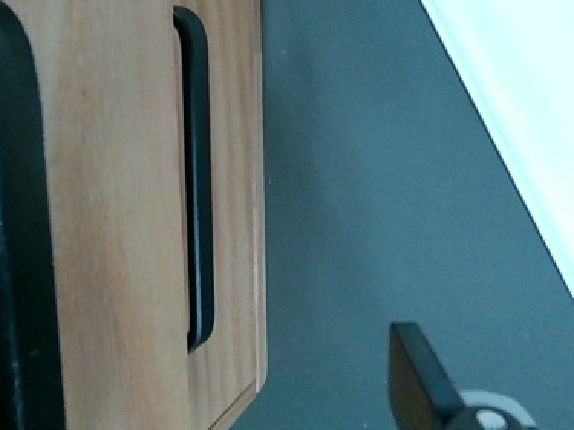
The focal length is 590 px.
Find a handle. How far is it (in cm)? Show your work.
Pixel: (189, 28)
Endpoints: (189, 9), (204, 342)
Size in the image = sqrt((204 - 189)**2 + (342 - 9)**2) = 333 px
Actual size ~ 16.0 cm
Depth = focal length * actual size / size in the image = 590 * 16.0 / 333 = 28.3 cm
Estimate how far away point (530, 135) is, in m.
0.32
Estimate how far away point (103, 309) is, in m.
0.18
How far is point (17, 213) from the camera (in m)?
0.12
